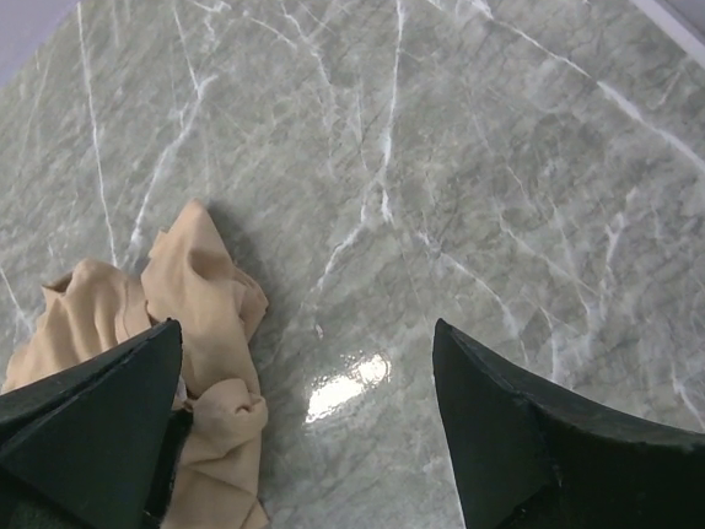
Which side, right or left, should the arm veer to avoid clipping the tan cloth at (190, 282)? right
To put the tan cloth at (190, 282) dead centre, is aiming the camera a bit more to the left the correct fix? yes
